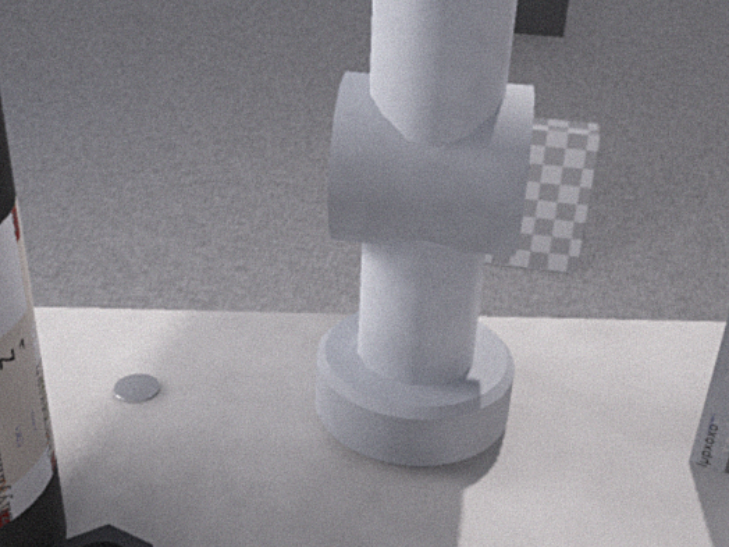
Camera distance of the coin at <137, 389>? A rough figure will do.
approx. 51 centimeters
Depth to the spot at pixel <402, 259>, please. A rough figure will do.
approx. 43 centimeters
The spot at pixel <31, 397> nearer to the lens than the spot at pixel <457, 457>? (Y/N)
Y
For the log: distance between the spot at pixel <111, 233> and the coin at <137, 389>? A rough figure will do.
approx. 150 centimeters
